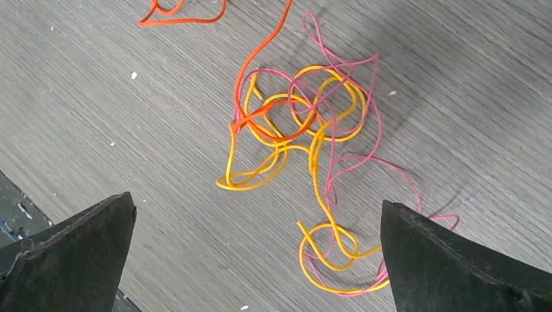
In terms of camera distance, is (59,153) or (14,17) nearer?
(14,17)

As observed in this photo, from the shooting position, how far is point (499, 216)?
22.2 cm

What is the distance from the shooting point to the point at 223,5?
0.25m

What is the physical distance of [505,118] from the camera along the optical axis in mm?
206

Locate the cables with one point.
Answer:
(297,118)

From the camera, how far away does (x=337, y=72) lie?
0.764 feet

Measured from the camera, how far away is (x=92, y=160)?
1.127ft

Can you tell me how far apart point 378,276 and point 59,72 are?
274mm

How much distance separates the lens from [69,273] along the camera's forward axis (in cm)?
10.0

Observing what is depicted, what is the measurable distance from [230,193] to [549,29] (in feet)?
0.65

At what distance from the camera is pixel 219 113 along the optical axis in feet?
0.90

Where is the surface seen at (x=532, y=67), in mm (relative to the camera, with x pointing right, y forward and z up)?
(114, 195, 39)

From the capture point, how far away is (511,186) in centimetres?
21.5

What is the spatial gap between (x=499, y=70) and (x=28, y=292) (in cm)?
20.3

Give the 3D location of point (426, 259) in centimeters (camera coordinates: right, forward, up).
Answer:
(3.8, 10.9, -2.6)

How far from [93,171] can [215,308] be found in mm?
148

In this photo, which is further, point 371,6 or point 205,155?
point 205,155

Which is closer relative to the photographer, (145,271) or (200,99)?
(200,99)
